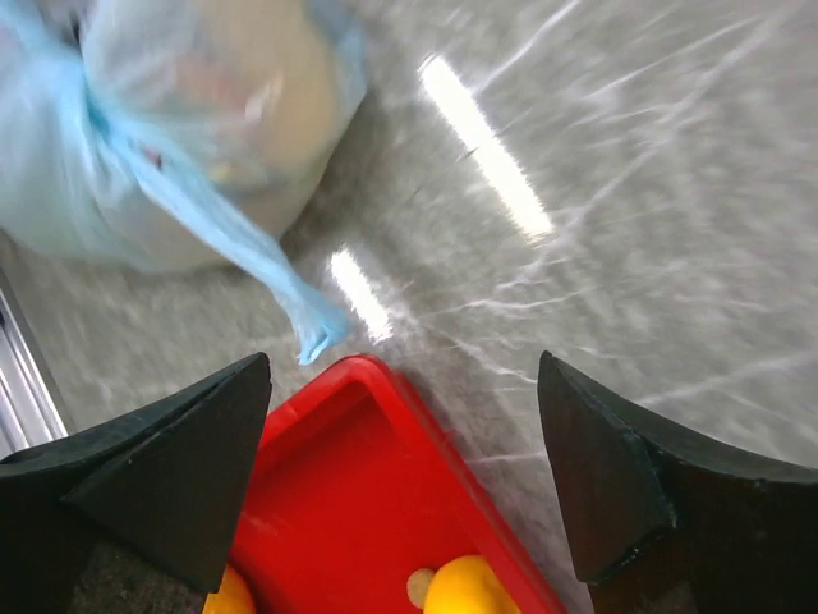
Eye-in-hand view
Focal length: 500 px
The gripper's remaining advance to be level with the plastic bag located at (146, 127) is 15.3 centimeters.
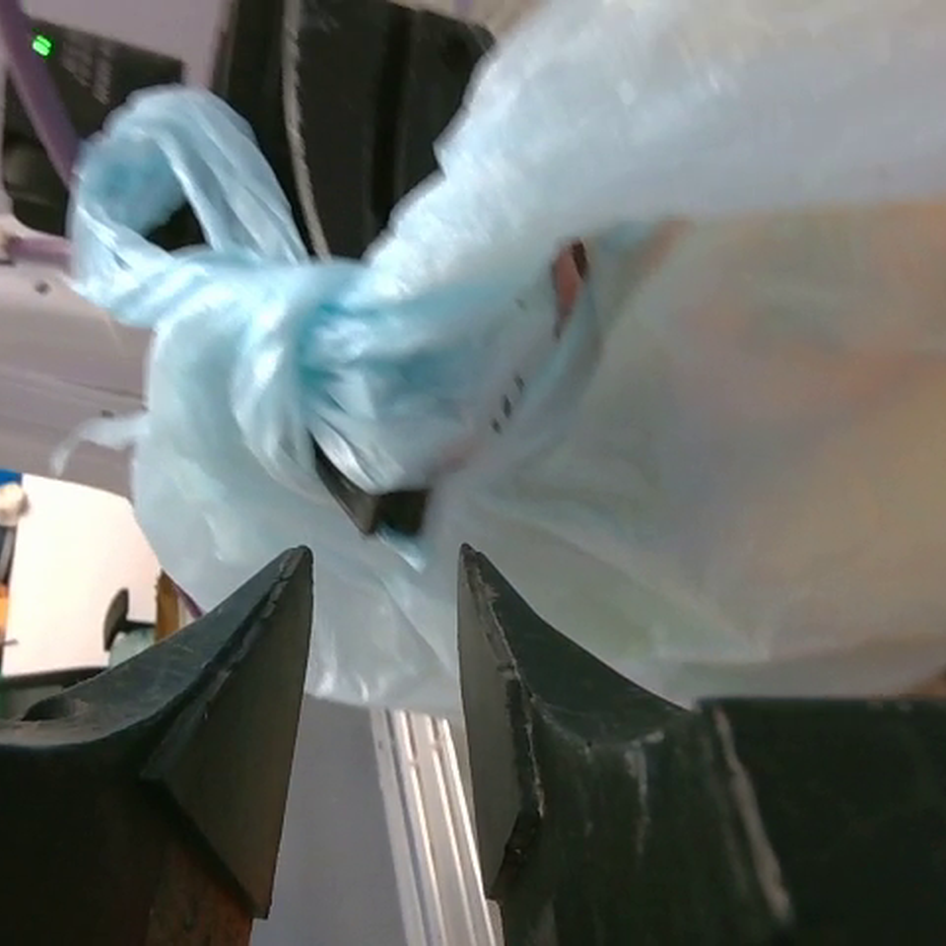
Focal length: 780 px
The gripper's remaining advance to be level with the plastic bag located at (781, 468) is 5.9 centimeters.
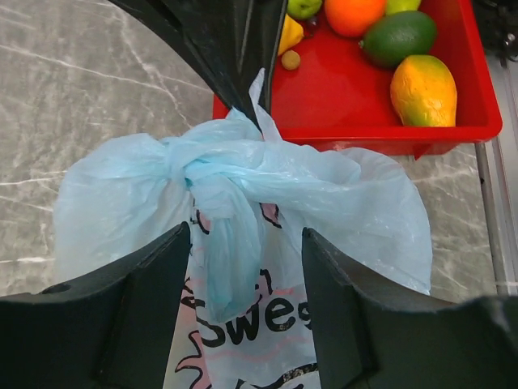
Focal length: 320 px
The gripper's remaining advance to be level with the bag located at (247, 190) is 2.0 centimeters.
